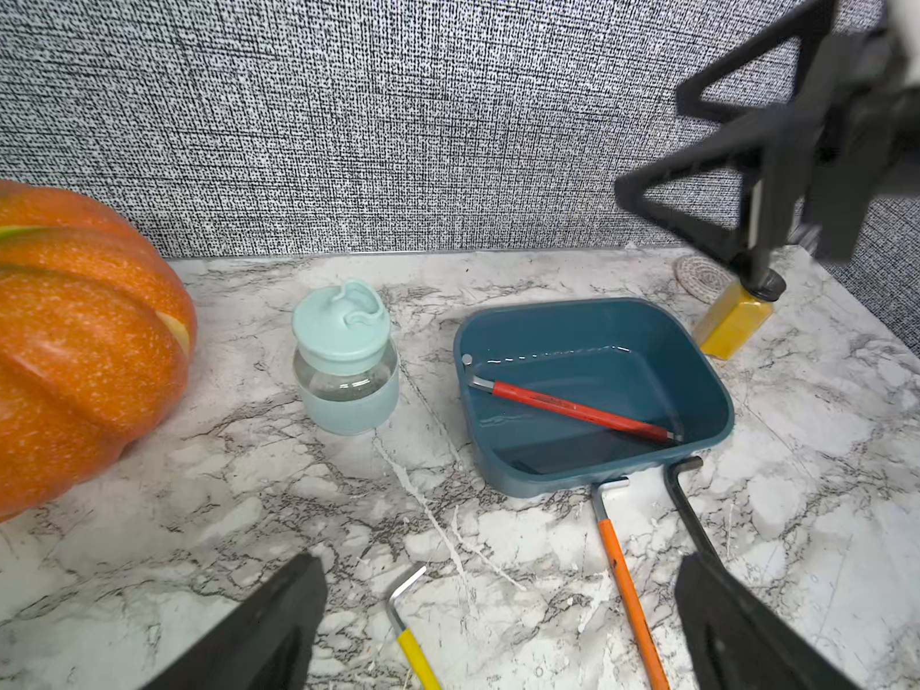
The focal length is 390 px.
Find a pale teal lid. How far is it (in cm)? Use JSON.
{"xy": [341, 319], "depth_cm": 26.7}
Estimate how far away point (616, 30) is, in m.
0.411
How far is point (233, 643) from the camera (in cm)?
6.6
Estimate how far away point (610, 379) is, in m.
0.413
